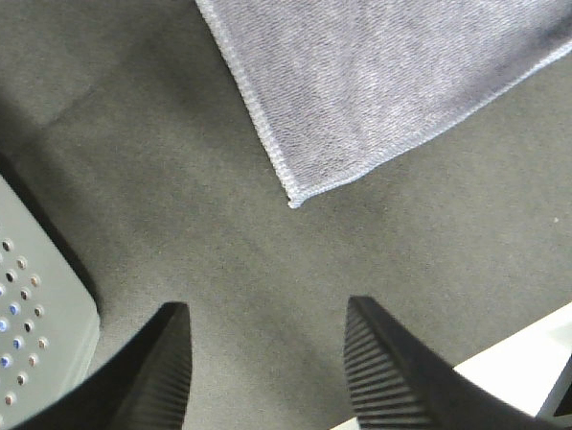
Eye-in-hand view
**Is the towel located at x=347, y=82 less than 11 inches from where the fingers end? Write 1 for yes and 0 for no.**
1

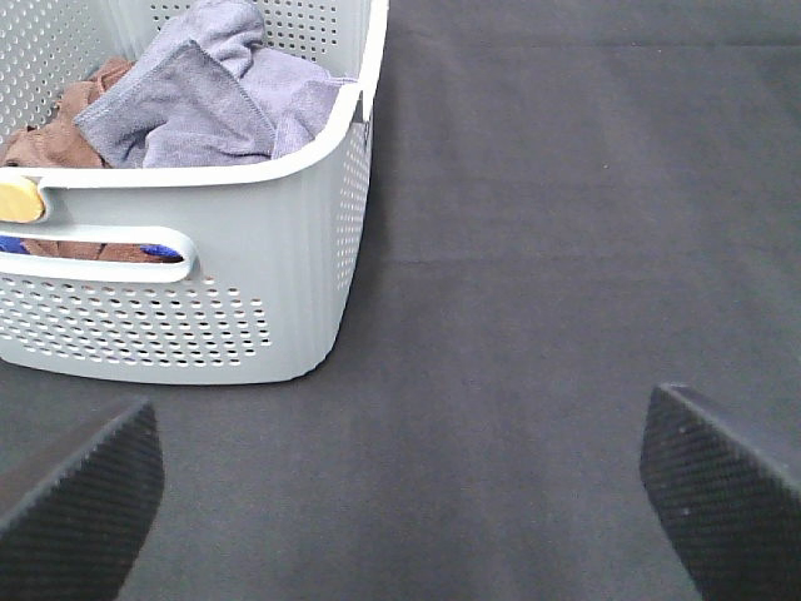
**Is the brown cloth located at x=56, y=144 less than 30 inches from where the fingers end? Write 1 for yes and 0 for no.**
1

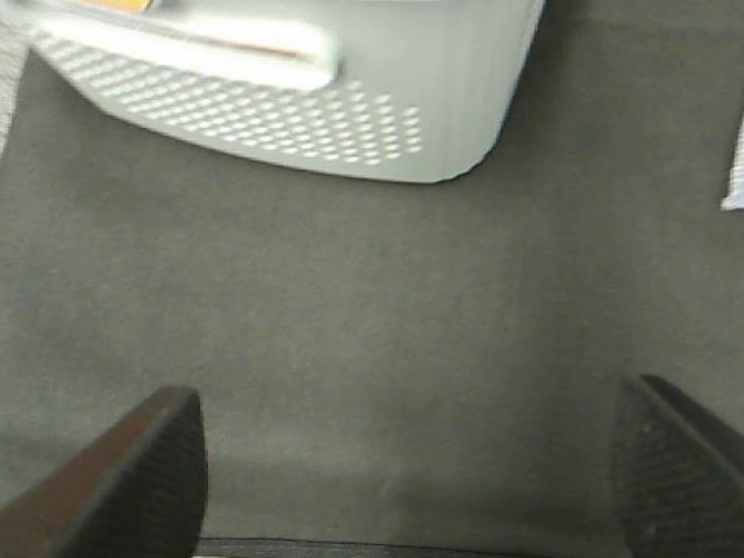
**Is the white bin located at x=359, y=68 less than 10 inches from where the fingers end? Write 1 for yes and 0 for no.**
1

